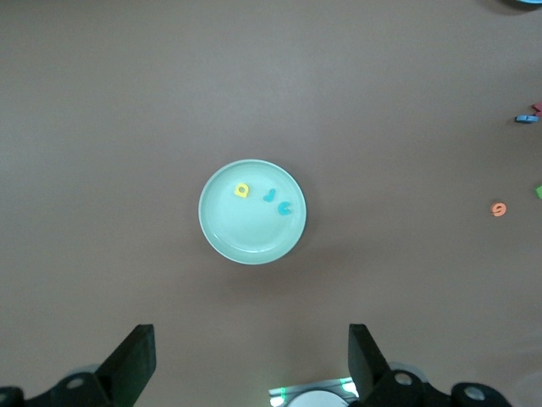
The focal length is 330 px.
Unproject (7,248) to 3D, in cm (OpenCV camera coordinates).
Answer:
(-52.8, 8.1, 64.5)

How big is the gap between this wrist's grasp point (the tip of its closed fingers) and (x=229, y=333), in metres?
0.560

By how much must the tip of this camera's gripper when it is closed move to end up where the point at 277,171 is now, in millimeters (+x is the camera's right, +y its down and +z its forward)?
(17, -127, 437)

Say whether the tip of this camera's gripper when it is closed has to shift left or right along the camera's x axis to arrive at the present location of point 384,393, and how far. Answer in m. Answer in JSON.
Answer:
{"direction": "right", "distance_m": 0.044}

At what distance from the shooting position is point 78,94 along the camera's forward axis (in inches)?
23.23

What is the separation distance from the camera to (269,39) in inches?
22.56

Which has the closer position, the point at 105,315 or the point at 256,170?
the point at 256,170

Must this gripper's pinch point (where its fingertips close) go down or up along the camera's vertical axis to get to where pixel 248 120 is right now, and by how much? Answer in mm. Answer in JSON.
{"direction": "up", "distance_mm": 220}

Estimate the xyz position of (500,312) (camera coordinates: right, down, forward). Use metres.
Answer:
(0.468, 0.217, 0.672)

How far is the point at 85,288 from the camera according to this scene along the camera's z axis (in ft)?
2.171

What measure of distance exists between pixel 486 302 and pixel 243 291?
0.499m

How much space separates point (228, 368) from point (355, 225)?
405 millimetres

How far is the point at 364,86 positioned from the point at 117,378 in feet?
1.938

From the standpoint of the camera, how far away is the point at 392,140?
60.6 centimetres

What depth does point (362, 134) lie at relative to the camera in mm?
604

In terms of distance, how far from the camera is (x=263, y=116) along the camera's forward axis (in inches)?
23.55

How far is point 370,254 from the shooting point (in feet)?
2.127

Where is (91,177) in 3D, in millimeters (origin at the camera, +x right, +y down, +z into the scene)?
(-345, -56, 619)

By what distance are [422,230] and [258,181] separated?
33.2 cm

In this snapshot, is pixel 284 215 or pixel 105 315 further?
pixel 105 315

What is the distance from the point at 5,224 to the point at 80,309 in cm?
22.1

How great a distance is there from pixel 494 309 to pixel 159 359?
70.6cm

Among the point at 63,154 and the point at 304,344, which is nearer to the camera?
the point at 63,154

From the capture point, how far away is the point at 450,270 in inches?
25.78

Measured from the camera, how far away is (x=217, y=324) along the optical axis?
0.677m
